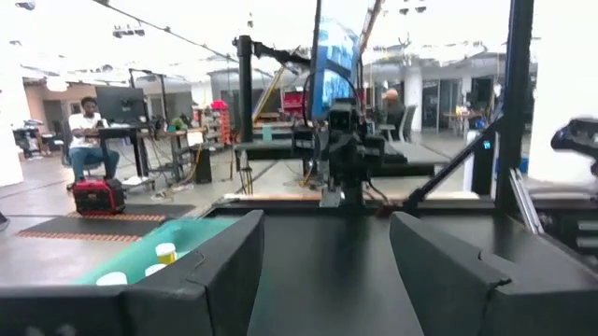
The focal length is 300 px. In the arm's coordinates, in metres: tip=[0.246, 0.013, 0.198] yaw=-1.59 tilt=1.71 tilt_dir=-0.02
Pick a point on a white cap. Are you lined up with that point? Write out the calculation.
White cap: at (115, 275)
Spot straight below the gripper: below the image
Offset right in the image ≈ -0.259 m
Offset up in the image ≈ 0.244 m
Image right, in the arm's axes = (cos(yaw), sin(yaw)) = (cos(-1.59), sin(-1.59)) = (-0.019, -1.000)
Image up, in the arm's axes = (-sin(yaw), cos(yaw)) = (1.000, -0.019)
Move = offset right × image right + offset up × image up = -0.259 × (-0.019, -1.000) + 0.244 × (1.000, -0.019) = (0.249, 0.254) m
New position = tip + move = (0.246, 0.013) + (0.249, 0.254) = (0.495, 0.267) m
Distance to move = √(0.249² + 0.254²) = 0.356 m
Lined up (within 0.02 m)? 0.356 ≥ 0.02, so no
